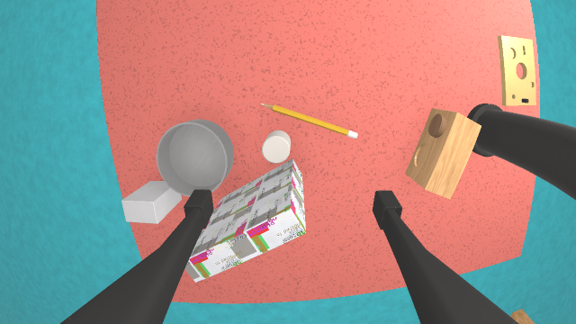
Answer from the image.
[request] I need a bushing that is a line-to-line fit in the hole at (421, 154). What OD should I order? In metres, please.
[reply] approx. 0.038 m
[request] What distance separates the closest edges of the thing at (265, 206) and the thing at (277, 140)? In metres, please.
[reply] approx. 0.014 m
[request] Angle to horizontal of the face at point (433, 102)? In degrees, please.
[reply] approx. 0°
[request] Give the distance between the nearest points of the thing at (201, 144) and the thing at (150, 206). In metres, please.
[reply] approx. 0.007 m
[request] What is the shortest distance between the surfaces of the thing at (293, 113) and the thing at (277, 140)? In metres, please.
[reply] approx. 0.024 m
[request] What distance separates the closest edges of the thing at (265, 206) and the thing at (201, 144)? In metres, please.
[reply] approx. 0.023 m
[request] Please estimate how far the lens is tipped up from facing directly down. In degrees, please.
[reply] approx. 14°
